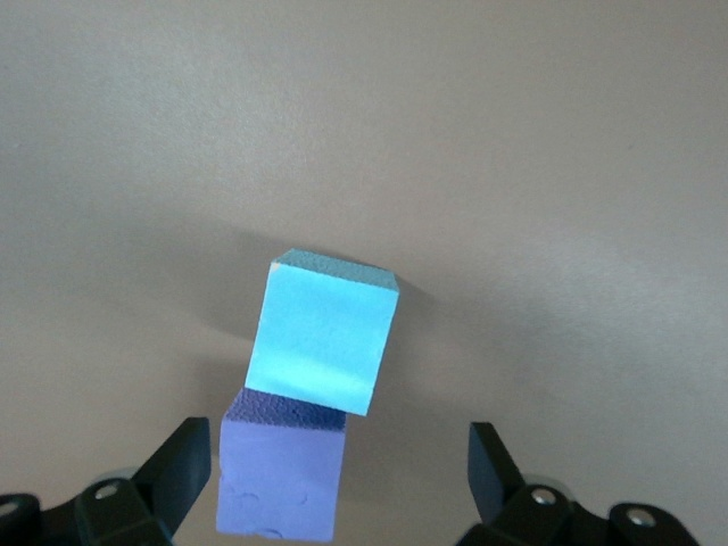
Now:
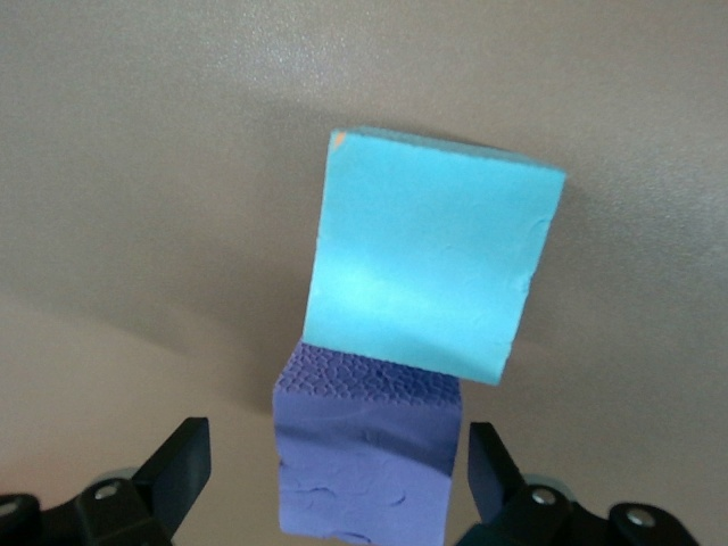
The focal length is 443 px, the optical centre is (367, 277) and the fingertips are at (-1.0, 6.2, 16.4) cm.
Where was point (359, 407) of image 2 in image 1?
[279, 431]
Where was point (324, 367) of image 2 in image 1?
[257, 407]
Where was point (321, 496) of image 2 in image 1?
[248, 500]
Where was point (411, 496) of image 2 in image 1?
[311, 497]
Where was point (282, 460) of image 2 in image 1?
[223, 472]
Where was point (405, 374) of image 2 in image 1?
[310, 412]
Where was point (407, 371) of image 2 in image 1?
[312, 409]
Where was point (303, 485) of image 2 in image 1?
[236, 491]
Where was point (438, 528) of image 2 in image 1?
[329, 523]
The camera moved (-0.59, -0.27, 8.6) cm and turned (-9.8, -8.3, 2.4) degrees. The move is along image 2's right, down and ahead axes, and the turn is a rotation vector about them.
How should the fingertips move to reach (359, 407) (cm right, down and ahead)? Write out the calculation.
Match in image 1: (279, 431)
Lens distortion: small
Corrected for the turn = (279, 431) rotated by (9.8, 8.3, -2.4) degrees = (351, 350)
Parallax in y = 350 − 407 = -57 px
Pixels from centre = 350 − 277 = 73 px
Depth = (focal length × move down − pixels from centre × move ahead) / parallax = (443 × (-0.27) − 73 × 8.6) / (-57) = (-119.61 − 627.8) / (-57) = -747.41 / (-57) = 13.1 cm
Right of the camera = (x − centre x) × depth / focal length = (359 − 367) × 13.1 / 443 = -0.2 cm
Down from the camera = (y − centre y) × depth / focal length = (407 − 277) × 13.1 / 443 = 3.8 cm
Offset = (right, down, depth) − fingertips = (-0.2, 3.8, 13.1) − (-1.0, 6.2, 16.4) = (0.8, -2.4, -3.3) cm
Between the fingers? no
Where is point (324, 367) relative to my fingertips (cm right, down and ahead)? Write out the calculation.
Match in image 1: (257, 407)
Lens distortion: small
Corrected for the turn = (257, 407) rotated by (9.8, 8.3, -2.4) degrees = (330, 329)
Parallax in y = 329 − 367 = -38 px
Pixels from centre = 329 − 277 = 52 px
Depth = (focal length × move down − pixels from centre × move ahead) / parallax = (443 × (-0.27) − 52 × 8.6) / (-38) = (-119.61 − 447.2) / (-38) = -566.81 / (-38) = 14.9 cm
Right of the camera = (x − centre x) × depth / focal length = (324 − 367) × 14.9 / 443 = -1.4 cm
Down from the camera = (y − centre y) × depth / focal length = (367 − 277) × 14.9 / 443 = 3.0 cm
Offset = (right, down, depth) − fingertips = (-1.4, 3.0, 14.9) − (-1.0, 6.2, 16.4) = (-0.4, -3.2, -1.5) cm
Between the fingers? no
